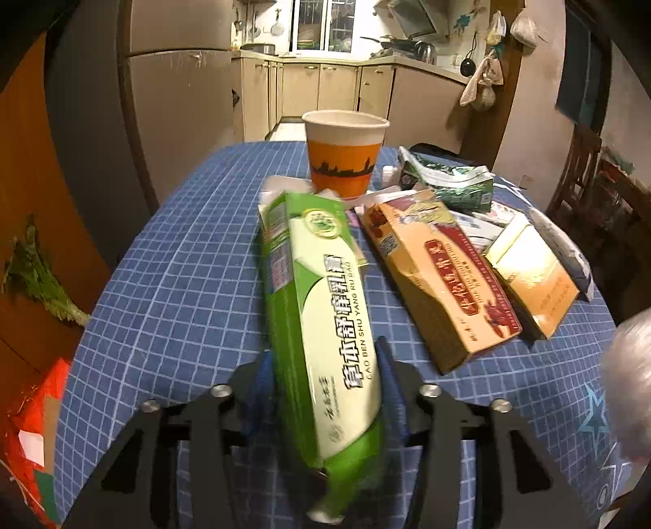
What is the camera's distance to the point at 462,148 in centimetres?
121.6

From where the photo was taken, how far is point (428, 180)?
9.23 inches

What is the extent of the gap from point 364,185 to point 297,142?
0.228 m

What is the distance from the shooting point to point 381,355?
99 mm

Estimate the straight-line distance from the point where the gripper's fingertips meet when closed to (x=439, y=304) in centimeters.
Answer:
6.8

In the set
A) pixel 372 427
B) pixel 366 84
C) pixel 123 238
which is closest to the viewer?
pixel 372 427

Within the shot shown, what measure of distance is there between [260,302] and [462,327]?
0.400ft

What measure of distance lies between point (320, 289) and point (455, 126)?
1.548 meters

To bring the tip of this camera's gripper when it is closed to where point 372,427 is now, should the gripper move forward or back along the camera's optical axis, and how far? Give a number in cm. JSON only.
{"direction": "back", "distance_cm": 5.0}

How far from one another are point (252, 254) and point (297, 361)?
0.383 feet

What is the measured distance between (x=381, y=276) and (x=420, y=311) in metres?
0.043

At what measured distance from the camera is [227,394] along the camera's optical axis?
7.2 cm

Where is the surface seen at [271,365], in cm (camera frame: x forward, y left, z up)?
(9.9, 2.3, -3.7)

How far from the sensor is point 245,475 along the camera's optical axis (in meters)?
0.086

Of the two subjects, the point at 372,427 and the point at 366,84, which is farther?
the point at 366,84

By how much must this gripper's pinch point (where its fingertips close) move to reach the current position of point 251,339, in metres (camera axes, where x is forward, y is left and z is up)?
(0.007, 0.043, -0.002)

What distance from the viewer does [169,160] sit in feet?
1.658

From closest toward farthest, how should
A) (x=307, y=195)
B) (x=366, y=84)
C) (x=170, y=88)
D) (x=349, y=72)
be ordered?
(x=307, y=195) < (x=170, y=88) < (x=366, y=84) < (x=349, y=72)

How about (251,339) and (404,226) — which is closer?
(251,339)

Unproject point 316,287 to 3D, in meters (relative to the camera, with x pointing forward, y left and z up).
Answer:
(0.107, 0.004, -0.005)

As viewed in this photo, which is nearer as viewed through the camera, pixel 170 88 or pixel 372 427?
pixel 372 427

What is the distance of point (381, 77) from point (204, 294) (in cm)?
159.8

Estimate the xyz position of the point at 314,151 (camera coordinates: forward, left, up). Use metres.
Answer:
(0.193, 0.009, 0.105)

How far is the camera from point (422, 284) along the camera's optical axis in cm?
14.4

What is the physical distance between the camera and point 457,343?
0.382 ft

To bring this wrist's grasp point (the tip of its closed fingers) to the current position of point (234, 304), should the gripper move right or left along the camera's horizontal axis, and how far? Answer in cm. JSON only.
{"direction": "left", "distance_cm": 5.9}

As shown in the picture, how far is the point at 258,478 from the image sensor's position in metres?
0.086
